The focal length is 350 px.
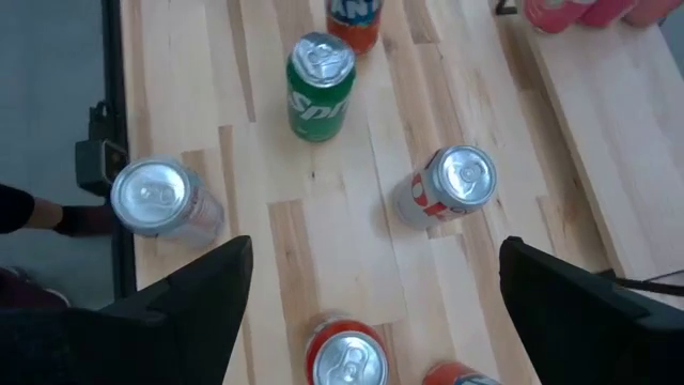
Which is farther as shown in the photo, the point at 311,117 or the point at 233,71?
the point at 233,71

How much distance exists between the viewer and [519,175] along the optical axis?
1.460ft

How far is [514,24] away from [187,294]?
1.911 ft

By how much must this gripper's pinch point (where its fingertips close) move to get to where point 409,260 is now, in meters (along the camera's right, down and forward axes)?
(0.062, 0.057, 0.288)

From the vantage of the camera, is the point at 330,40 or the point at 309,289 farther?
the point at 309,289

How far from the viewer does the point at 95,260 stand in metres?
1.16

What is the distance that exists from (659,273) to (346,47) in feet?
1.39

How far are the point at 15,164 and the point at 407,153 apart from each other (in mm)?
1394

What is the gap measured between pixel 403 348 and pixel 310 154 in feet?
0.78

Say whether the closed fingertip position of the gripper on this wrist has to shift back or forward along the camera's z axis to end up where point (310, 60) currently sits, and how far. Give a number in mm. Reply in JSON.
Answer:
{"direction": "forward", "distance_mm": 190}

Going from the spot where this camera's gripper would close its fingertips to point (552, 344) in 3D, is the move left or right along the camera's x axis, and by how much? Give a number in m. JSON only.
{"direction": "right", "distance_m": 0.038}

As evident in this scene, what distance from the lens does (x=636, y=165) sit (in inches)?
16.49

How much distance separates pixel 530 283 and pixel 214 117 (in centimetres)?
39.2

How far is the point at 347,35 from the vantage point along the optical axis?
402 mm

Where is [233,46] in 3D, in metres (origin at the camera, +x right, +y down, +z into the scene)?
(-0.141, -0.184, 0.431)

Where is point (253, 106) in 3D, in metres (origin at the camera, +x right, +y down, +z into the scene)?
(-0.111, -0.105, 0.415)

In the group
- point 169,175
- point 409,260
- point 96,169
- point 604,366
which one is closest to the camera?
point 604,366

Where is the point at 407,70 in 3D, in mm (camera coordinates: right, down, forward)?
(81, -164, 460)

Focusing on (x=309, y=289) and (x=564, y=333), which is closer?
(x=564, y=333)

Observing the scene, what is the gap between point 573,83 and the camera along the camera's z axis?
435 mm

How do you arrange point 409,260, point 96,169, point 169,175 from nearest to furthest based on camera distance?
point 169,175, point 96,169, point 409,260

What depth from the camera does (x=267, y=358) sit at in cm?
34.8

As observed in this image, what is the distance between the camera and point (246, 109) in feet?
1.35

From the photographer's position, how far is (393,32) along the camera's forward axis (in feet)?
1.54

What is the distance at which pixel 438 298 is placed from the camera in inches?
15.37

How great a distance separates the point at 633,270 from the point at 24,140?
1652mm

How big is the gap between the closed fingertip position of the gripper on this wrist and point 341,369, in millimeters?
172
